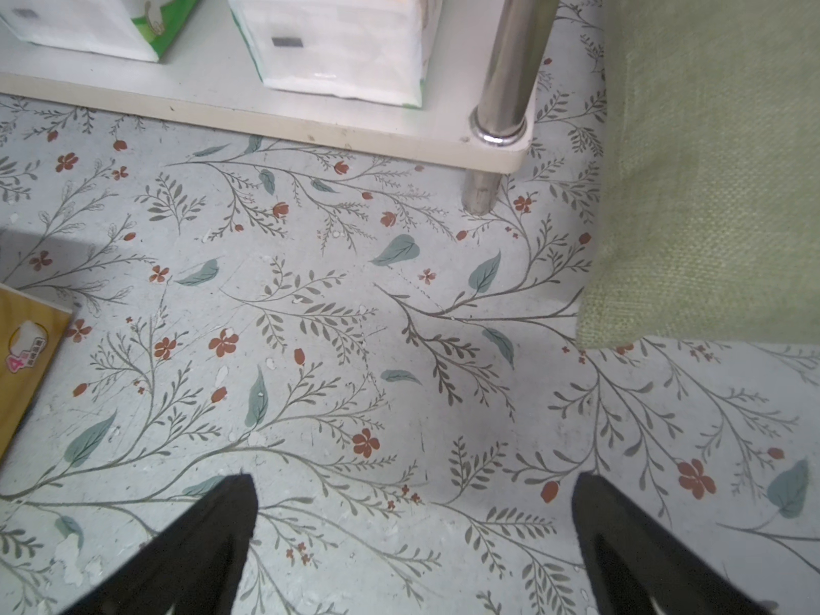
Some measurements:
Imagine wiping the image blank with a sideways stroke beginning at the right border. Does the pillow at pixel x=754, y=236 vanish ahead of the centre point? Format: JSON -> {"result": "yes"}
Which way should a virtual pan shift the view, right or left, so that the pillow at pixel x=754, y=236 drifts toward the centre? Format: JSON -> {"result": "right"}
